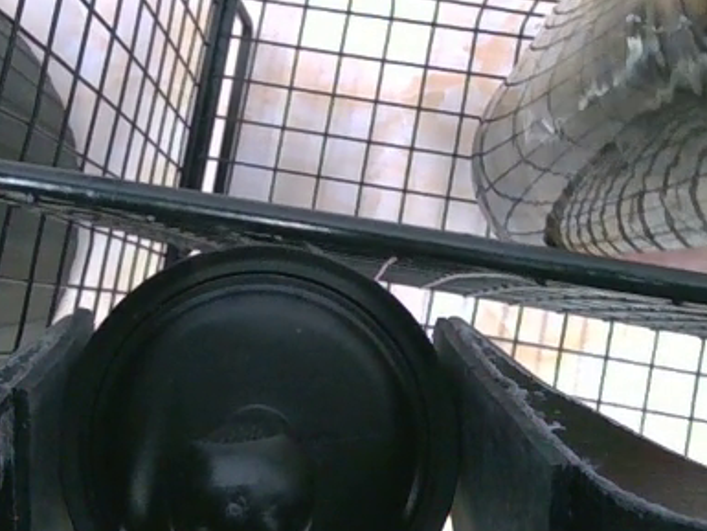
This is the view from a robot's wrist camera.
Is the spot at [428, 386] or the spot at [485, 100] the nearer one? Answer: the spot at [428, 386]
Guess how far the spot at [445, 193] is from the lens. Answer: approx. 10.5 inches
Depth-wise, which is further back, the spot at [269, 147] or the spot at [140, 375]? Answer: the spot at [269, 147]
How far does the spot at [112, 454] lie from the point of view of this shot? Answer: approx. 4.1 inches
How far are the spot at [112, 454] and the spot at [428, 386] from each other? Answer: approx. 1.7 inches
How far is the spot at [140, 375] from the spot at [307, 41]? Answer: approx. 7.6 inches
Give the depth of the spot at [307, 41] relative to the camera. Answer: approx. 10.7 inches
